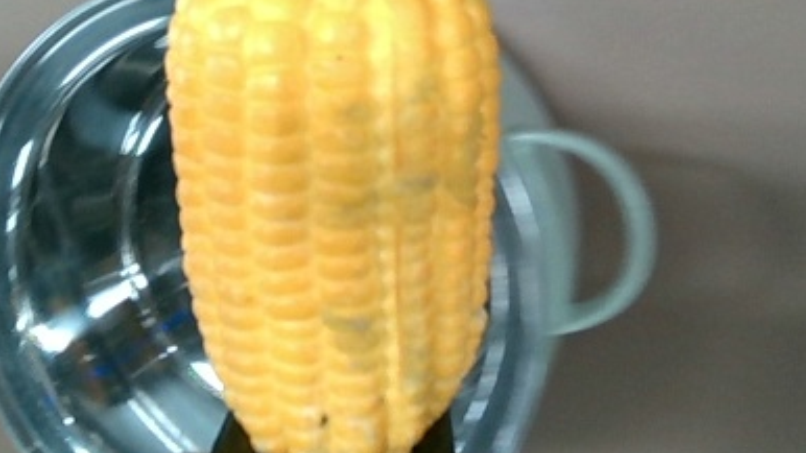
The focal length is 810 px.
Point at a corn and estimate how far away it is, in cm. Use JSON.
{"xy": [335, 67], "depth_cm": 10.6}
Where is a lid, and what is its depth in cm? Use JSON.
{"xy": [78, 326], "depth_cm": 33.9}
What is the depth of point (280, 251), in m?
0.114
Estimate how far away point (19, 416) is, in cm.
32.8
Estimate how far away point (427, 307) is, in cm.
12.0
